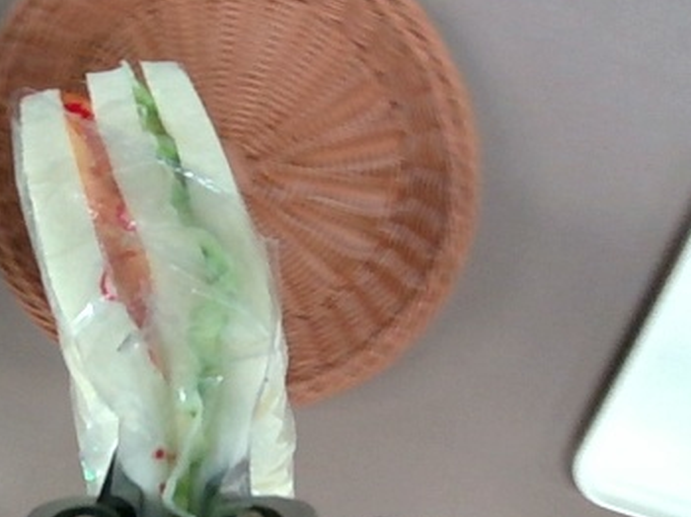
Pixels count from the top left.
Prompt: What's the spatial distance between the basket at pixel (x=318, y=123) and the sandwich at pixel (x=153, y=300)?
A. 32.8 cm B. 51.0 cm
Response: A

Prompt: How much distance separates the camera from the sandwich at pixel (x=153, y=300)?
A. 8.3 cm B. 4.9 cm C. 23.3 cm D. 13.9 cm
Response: D

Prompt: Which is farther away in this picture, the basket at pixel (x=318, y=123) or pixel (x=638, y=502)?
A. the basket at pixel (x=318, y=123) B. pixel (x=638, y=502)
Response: B

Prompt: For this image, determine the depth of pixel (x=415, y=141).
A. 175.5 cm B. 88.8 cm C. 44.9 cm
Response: C

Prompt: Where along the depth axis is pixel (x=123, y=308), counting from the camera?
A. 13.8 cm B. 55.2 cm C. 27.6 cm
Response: A

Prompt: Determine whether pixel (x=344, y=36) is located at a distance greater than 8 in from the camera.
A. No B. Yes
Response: B

